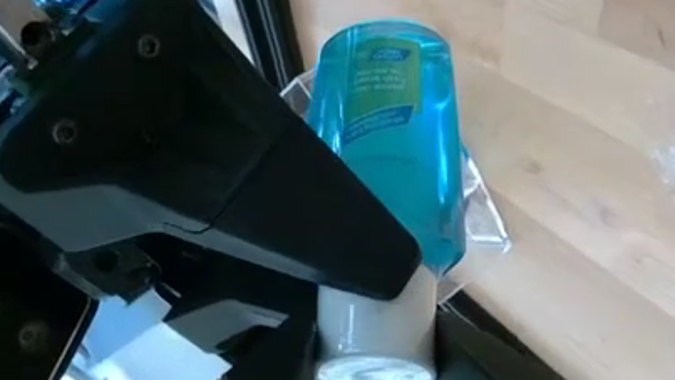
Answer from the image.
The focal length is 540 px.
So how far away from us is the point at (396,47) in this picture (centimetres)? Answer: 12.6cm, roughly.
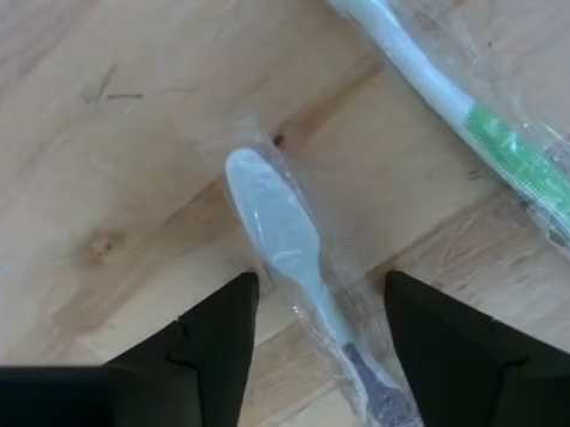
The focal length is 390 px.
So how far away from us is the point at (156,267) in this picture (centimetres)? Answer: 10.4cm, roughly.
